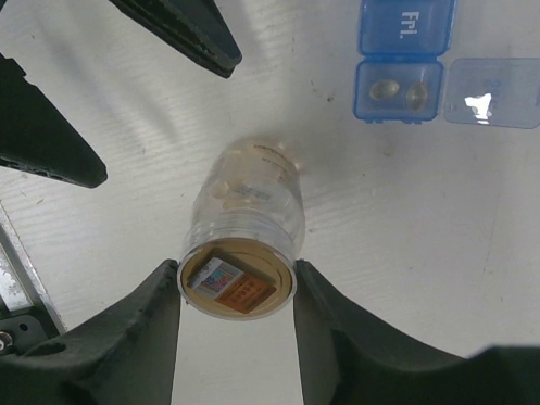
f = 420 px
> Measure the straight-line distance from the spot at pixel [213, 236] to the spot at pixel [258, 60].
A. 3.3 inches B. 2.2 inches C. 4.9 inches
C. 4.9 inches
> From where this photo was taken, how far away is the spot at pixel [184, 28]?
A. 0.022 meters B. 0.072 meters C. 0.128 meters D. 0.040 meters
C. 0.128 meters
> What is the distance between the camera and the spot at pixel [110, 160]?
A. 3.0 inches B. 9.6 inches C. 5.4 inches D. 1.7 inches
B. 9.6 inches
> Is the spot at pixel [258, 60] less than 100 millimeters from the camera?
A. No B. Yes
A. No
